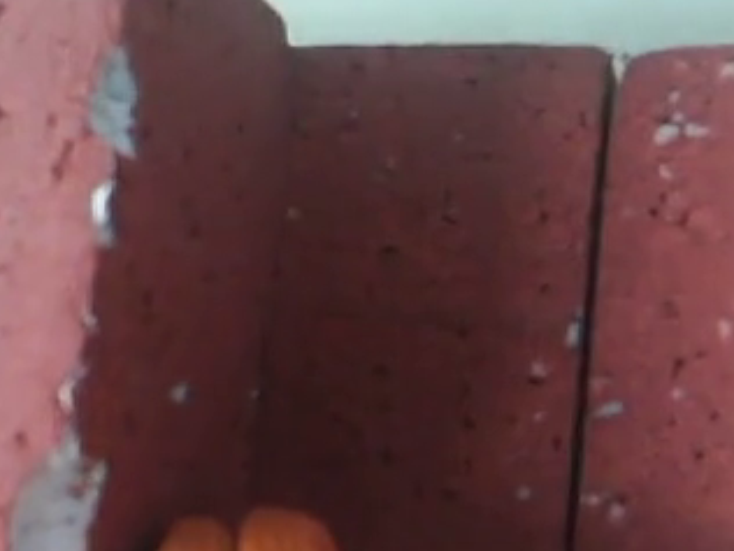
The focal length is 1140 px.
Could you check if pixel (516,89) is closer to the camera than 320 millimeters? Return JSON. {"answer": true}
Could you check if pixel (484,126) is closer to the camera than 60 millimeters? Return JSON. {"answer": false}
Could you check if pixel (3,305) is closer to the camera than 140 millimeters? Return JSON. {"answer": true}
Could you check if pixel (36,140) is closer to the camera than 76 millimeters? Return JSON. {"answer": false}
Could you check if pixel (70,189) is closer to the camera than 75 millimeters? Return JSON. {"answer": false}
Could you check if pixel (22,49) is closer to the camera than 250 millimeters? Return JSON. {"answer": true}
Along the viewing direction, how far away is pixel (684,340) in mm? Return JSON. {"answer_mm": 136}
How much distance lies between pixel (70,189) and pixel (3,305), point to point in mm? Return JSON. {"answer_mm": 13}
